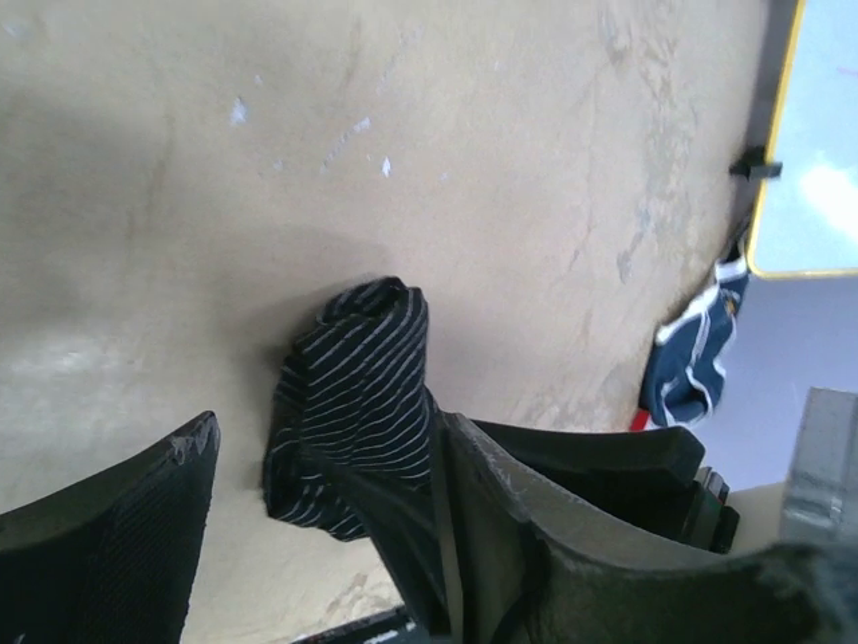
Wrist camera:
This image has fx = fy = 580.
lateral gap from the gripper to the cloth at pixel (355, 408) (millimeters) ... 4 to the right
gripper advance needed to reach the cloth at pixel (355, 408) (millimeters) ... 41
